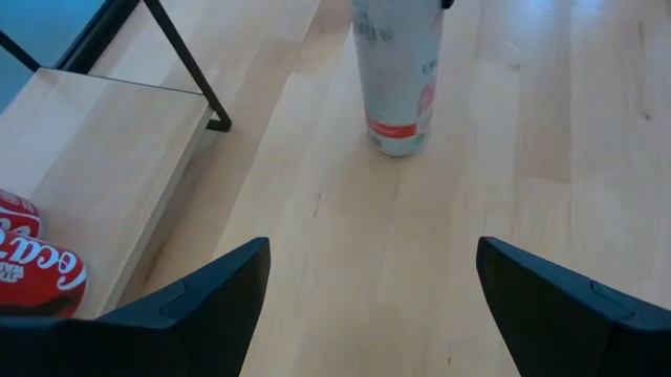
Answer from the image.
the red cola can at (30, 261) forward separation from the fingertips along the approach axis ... 3.0 inches
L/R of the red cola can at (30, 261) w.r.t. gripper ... Left
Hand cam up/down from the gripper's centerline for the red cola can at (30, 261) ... Down
